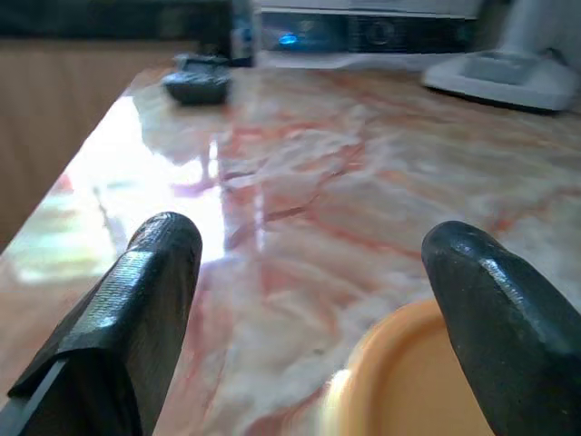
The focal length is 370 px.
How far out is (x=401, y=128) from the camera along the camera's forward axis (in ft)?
1.61

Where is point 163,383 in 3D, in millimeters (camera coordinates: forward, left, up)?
(74, 27, -34)

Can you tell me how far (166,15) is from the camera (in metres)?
0.86

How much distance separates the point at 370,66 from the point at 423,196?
1.964 feet

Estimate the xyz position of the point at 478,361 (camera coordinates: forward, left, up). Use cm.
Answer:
(7.6, -3.8, -3.0)

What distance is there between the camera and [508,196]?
0.35m

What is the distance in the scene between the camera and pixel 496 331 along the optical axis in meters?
0.07

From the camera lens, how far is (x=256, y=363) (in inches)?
7.51

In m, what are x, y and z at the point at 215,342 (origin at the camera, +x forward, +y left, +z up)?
(0.198, 0.043, -0.068)

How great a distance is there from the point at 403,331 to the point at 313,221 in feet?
0.55

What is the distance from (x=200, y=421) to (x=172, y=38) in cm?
92.3

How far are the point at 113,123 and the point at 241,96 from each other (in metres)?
0.20

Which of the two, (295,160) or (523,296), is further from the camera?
(295,160)

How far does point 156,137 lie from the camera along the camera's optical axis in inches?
16.75

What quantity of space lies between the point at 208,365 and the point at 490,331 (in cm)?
15.2

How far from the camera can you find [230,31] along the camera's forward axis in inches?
35.17

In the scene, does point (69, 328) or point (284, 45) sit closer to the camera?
point (69, 328)

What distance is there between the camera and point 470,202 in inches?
13.40

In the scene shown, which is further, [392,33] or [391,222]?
[392,33]

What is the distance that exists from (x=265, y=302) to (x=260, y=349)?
34mm

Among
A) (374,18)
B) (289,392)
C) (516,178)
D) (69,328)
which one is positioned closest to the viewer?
(69,328)

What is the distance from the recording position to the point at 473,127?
0.51 metres

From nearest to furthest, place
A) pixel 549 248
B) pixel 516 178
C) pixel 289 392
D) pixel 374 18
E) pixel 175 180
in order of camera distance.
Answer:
pixel 289 392, pixel 549 248, pixel 175 180, pixel 516 178, pixel 374 18
